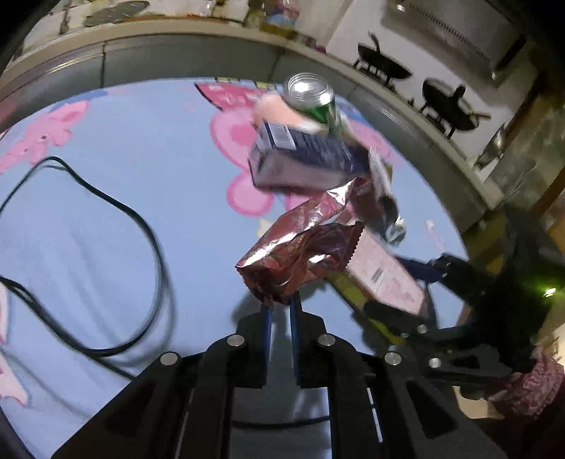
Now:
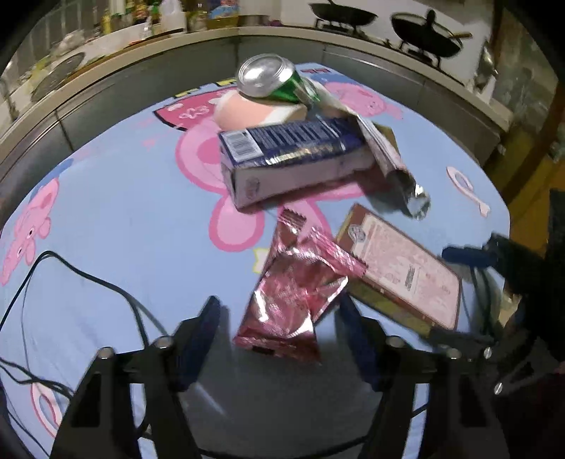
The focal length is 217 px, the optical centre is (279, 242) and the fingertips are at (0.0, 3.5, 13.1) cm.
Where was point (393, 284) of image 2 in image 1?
[360, 273]
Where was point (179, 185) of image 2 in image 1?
[208, 150]
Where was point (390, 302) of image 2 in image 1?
[356, 289]
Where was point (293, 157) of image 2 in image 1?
[315, 160]
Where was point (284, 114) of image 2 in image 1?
[312, 128]
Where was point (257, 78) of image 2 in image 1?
[302, 92]
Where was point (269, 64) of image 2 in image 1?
[314, 84]
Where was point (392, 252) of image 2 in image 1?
[366, 251]
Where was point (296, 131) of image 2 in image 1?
[322, 143]
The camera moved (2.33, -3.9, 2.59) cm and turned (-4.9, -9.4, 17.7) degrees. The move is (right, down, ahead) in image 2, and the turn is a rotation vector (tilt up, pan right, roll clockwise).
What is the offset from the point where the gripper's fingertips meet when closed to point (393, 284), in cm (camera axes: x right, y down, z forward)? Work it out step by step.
In image 1: (360, 273)
Lens distortion: large, but it has little effect on this depth
Corrected for the turn = (360, 273) rotated by (4.9, 9.4, -17.7) degrees = (406, 222)
Shift in y = 222 - 284 = -62 px
Pixels from centre = 222 - 242 = -20 px
Depth = (focal length · move down - pixels from centre · move ahead) / shift = (217 · (-3.9) - (-20) · 2.59) / (-62) = (-846.3 - (-51.8)) / (-62) = -794.5 / (-62) = 12.8 cm
Right of the camera ≈ 7.6 cm
Down from the camera ≈ 2.7 cm
Offset = (right, down, depth) - fingertips = (7.6, 2.7, 12.8) - (0.0, 3.5, 13.1) = (7.6, -0.8, -0.3) cm
Would closing now pinch that exact spot? no
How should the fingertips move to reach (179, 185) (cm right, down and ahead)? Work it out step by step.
In image 1: (208, 150)
Lens distortion: large, but it has little effect on this depth
Corrected for the turn = (208, 150) rotated by (4.9, 9.4, -17.7) degrees = (217, 153)
Shift in x = 217 - 179 = 38 px
Pixels from centre = 217 - 279 = -62 px
Depth = (focal length · move right - pixels from centre · move ahead) / shift = (217 · 2.33 - (-62) · 2.59) / 38 = (505.61 - (-160.58)) / 38 = 666.19 / 38 = 17.5 cm
Right of the camera ≈ -8.9 cm
Down from the camera ≈ -5.1 cm
Offset = (right, down, depth) - fingertips = (-8.9, -5.1, 17.5) - (0.0, 3.5, 13.1) = (-8.9, -8.6, 4.4) cm
Would closing now pinch that exact spot? no
